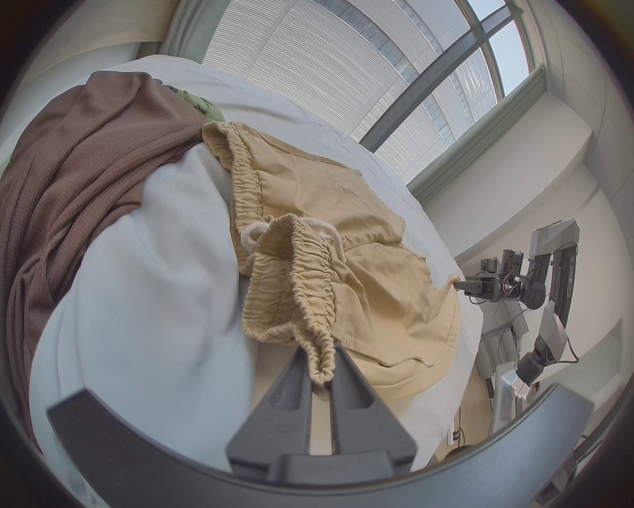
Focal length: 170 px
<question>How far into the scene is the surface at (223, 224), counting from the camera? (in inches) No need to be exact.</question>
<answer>5 in</answer>
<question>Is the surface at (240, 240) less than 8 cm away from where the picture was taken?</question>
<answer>No</answer>
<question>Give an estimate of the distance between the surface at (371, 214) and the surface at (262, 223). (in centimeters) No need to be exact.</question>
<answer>24 cm</answer>
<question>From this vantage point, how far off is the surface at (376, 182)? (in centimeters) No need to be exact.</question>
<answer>62 cm</answer>
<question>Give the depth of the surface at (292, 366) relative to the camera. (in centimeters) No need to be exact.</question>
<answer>7 cm</answer>
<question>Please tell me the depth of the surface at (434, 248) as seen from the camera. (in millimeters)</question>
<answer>638 mm</answer>
